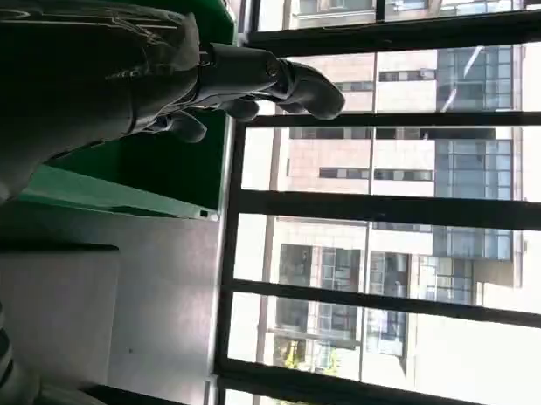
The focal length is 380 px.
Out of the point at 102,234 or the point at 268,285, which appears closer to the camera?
the point at 102,234

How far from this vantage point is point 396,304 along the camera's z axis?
2000 mm

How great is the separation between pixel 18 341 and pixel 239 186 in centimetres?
211.5

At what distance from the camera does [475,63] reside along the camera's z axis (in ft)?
6.906

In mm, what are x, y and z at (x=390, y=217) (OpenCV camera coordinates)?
(660, 84, 2111)

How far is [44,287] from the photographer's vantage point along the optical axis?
0.292 m

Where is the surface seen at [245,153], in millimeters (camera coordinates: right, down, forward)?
(-167, -319, 2414)

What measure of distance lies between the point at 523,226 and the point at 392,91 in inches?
39.01

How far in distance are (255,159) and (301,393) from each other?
4.484 feet

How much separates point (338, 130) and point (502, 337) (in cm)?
136.8

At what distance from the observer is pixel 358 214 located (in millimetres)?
2157

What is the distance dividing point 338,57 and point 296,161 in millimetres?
685

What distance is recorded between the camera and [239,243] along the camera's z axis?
2307 mm

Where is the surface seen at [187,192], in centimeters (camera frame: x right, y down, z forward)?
(-10.1, -1.2, 45.1)

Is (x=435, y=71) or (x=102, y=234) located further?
(x=435, y=71)

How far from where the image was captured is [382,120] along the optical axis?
220.6 centimetres

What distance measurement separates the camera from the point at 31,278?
0.916 ft

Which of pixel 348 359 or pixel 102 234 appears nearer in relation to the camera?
pixel 102 234

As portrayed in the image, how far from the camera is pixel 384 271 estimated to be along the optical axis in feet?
6.789

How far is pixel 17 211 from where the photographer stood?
0.920 ft

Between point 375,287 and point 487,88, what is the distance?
4.053ft
